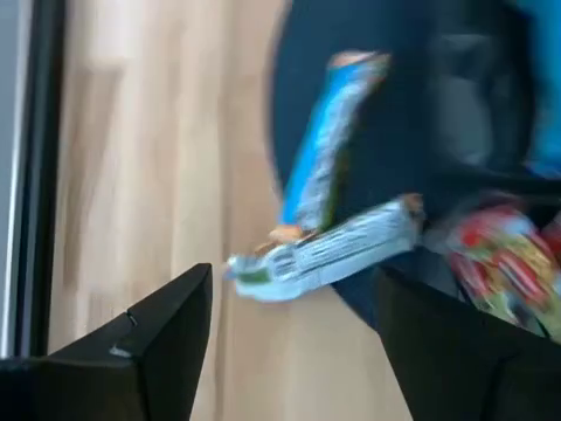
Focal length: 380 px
the bar wrapper at 305,259 axial distance ahead of gripper - 11 centimeters
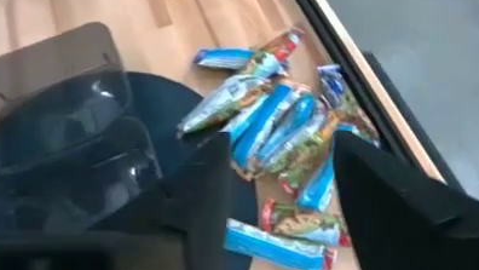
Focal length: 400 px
the wrapper at 305,257 axial distance ahead of gripper - 23 centimeters
